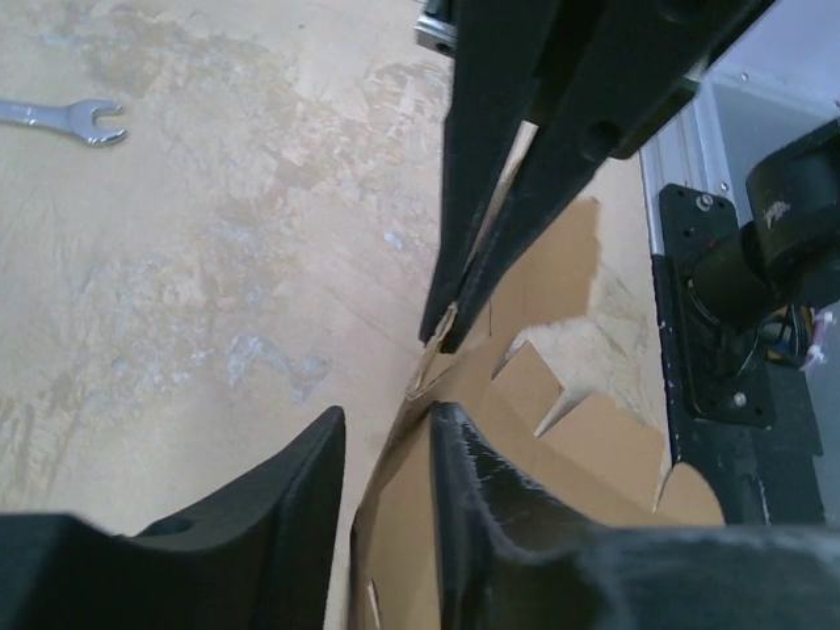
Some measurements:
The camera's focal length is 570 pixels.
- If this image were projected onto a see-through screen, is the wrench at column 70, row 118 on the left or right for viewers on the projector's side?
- left
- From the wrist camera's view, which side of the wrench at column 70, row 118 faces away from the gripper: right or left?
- left
